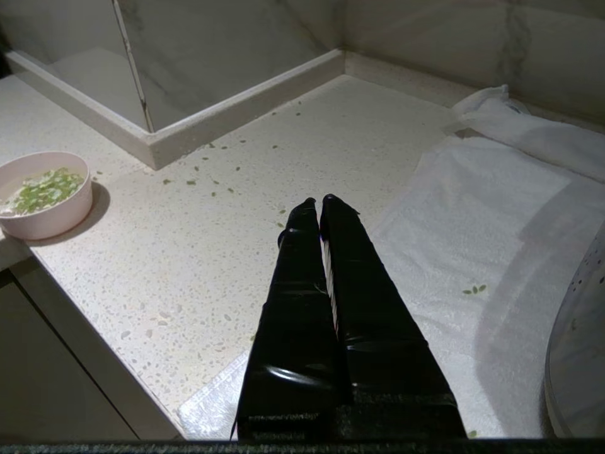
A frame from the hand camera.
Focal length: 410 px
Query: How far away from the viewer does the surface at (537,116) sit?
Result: 57cm
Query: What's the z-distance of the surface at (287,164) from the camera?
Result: 54cm
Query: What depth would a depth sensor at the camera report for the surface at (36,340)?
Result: 56cm
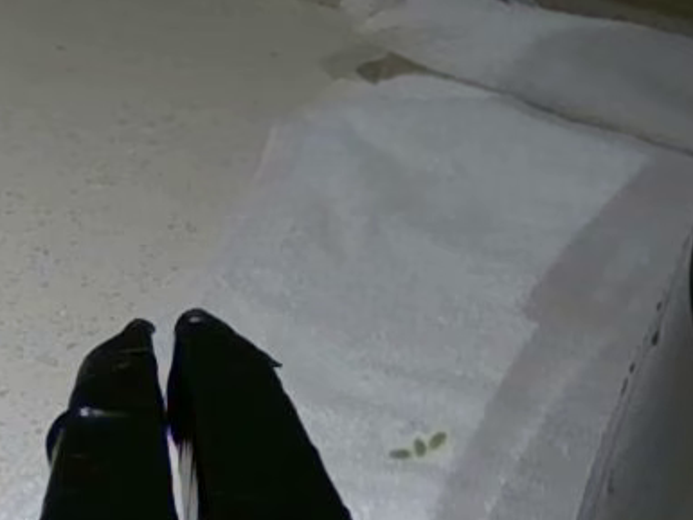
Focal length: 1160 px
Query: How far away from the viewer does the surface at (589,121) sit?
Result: 61cm
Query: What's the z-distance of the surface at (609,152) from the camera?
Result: 59cm
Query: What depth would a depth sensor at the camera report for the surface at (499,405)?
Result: 46cm
